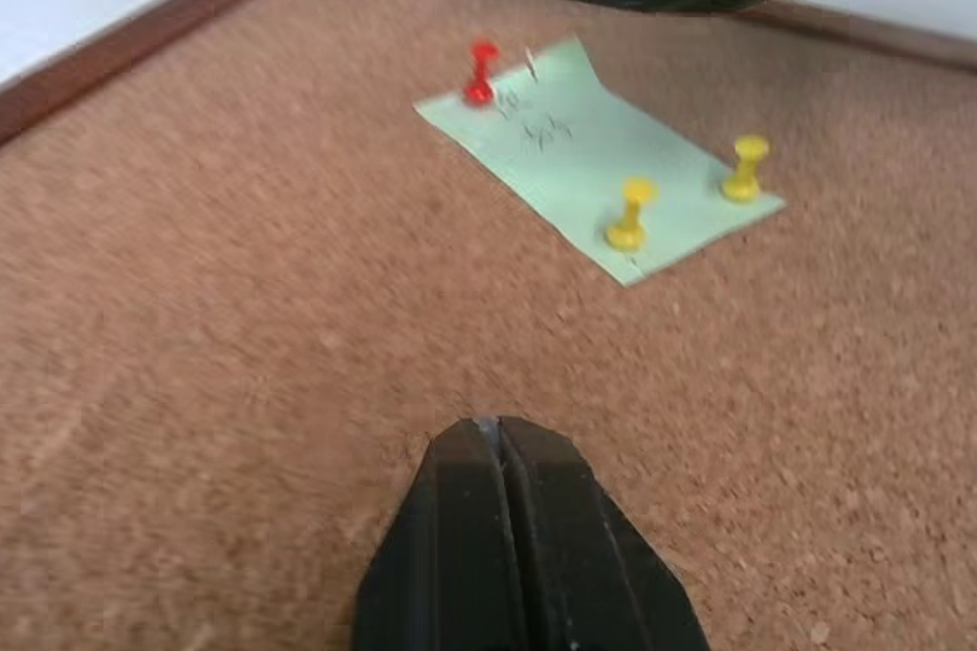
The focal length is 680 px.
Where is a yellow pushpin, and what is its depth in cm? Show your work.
Pixel: (625, 233)
Edge pixels: (620, 250), (643, 179)
Apparent size = sqrt((643 - 620)^2 + (250 - 179)^2) = 75 px
Actual size: about 1.4 cm
Distance = focal length * actual size / apparent size = 680 * 1.4 / 75 = 12.7 cm
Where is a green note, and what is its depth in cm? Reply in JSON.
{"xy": [560, 139], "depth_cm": 16.2}
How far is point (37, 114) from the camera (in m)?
0.158
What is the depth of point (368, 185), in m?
0.148
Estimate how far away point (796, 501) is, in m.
0.102
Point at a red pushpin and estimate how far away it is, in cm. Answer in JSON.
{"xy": [479, 92], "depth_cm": 17.0}
